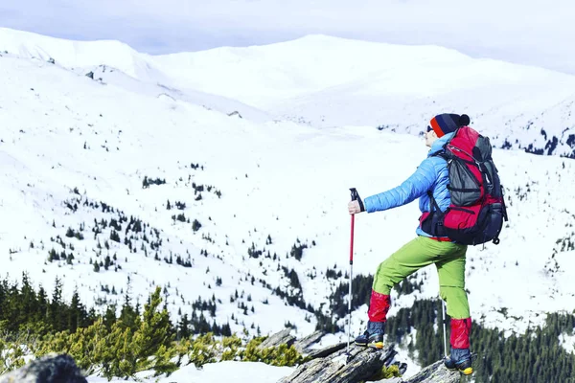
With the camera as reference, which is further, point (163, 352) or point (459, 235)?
point (163, 352)

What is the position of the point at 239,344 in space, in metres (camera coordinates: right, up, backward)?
(-1.31, -4.14, -15.49)

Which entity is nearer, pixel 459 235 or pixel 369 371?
pixel 459 235

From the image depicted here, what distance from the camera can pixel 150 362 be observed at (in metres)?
11.7

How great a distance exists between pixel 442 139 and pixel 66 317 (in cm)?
3252

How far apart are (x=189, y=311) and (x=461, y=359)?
67136 mm

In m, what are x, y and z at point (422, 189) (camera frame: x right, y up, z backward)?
(1.83, 0.03, -7.79)

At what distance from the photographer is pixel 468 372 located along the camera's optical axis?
348 inches

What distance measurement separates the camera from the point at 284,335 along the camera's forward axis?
19.3m

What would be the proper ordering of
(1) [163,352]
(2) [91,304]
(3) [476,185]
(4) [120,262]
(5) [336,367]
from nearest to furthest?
(3) [476,185] < (5) [336,367] < (1) [163,352] < (2) [91,304] < (4) [120,262]

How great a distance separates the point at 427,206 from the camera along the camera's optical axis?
317 inches

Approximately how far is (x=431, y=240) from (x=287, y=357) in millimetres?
6543

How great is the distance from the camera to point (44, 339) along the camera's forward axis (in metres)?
16.4

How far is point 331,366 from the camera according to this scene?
9.30 meters

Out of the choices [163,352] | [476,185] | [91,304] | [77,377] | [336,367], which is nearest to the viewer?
[77,377]

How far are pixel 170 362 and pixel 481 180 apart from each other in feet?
25.5

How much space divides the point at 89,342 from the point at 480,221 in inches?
358

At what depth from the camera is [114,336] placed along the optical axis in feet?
43.2

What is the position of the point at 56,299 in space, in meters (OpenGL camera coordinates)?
(-16.27, -7.58, -40.19)

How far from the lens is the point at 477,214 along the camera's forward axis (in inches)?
302

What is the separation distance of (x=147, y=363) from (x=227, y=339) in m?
4.30

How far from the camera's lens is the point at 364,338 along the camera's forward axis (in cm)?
921

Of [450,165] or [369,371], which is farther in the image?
[369,371]
